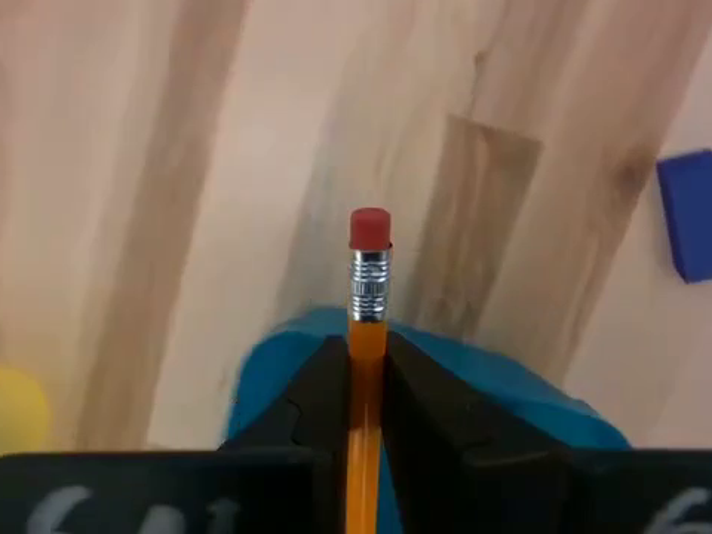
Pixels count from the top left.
**Am I right that point (5, 147) is closer to the camera than point (662, 500), or not? Answer yes or no.**
No

**What's the z-distance of point (687, 199) from the camera? Tell me briefly.**
The camera sees point (687, 199) at a depth of 7.7 in.

**What's the z-distance of point (509, 101) from the camera? Tell me briefly.**
Point (509, 101) appears at a camera distance of 7.7 in.

